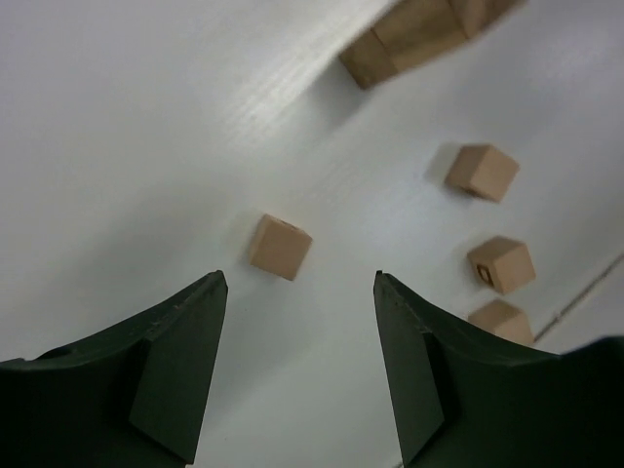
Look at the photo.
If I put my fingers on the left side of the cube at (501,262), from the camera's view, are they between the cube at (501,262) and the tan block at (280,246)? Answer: yes
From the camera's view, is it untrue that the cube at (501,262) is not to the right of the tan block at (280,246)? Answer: yes
